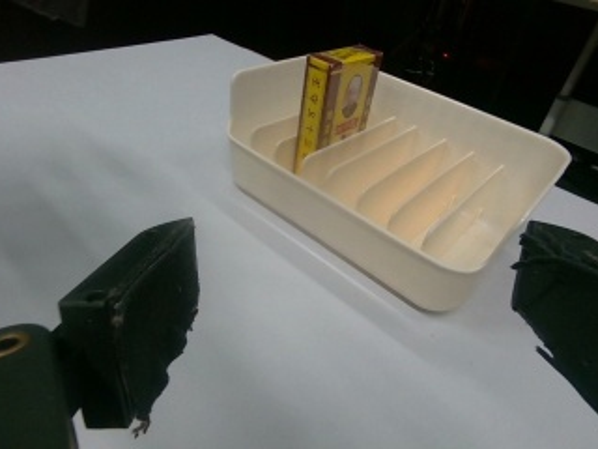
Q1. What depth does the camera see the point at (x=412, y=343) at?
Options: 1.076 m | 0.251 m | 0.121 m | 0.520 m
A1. 0.251 m

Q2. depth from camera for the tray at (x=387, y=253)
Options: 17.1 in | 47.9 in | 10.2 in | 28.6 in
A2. 10.2 in

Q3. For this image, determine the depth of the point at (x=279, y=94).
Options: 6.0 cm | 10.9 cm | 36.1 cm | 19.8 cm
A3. 36.1 cm

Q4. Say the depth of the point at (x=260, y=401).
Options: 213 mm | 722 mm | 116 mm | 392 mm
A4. 213 mm

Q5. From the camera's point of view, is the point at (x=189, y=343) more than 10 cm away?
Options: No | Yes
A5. Yes

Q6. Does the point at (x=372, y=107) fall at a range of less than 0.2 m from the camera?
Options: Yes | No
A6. No

